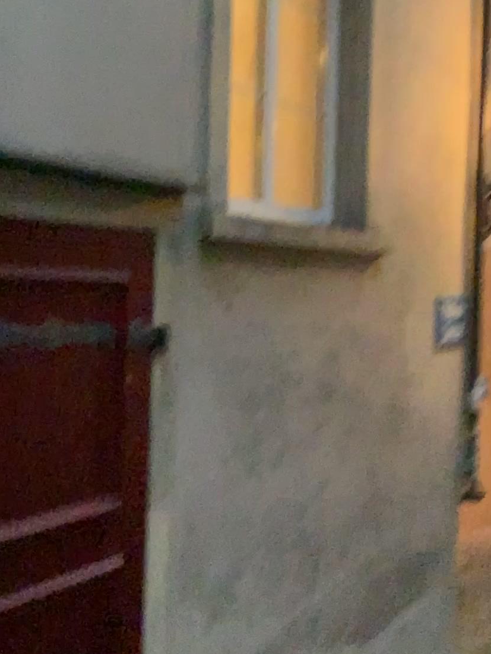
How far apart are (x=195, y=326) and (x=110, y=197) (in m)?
0.76

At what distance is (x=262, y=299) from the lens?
390cm

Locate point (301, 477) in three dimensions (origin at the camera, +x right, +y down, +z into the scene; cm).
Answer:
(24, 65, 416)

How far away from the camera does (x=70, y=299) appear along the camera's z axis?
2.86m

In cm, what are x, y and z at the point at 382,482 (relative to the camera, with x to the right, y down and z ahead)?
(66, 75, 468)

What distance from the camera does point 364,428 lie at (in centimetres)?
449

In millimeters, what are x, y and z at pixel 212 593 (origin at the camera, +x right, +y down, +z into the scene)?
(-127, 1029, 3768)

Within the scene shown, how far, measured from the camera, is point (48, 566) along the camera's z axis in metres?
2.76

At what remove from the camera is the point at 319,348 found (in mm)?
4213

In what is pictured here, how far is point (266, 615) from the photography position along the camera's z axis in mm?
4159

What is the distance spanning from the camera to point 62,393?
2896 mm

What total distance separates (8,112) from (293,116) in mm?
2204

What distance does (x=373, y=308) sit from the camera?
4549mm

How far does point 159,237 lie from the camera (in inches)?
131

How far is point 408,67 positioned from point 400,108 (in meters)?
0.20

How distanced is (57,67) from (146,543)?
5.38ft
